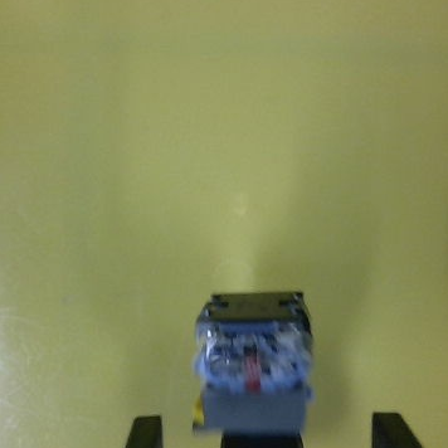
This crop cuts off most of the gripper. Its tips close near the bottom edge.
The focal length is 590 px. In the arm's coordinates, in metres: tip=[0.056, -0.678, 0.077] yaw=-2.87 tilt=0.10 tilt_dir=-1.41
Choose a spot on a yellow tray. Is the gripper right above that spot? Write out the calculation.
Yellow tray: pixel (117, 127)
Where the gripper would land: (263, 434)
Offset right in the picture ≈ -0.049 m
Offset up in the picture ≈ 0.099 m
Picture right, in the arm's axes = (cos(yaw), sin(yaw)) = (cos(-2.87), sin(-2.87)) = (-0.963, -0.268)
Picture up, in the arm's axes = (-sin(yaw), cos(yaw)) = (0.268, -0.963)
Move = offset right × picture right + offset up × picture up = -0.049 × (-0.963, -0.268) + 0.099 × (0.268, -0.963) = (0.074, -0.082) m
Target = tip + move = (0.056, -0.678) + (0.074, -0.082) = (0.130, -0.760) m
Distance to move = √(0.074² + (-0.082)²) = 0.110 m
Lined up (within 0.02 m)? 0.110 ≥ 0.02, so no
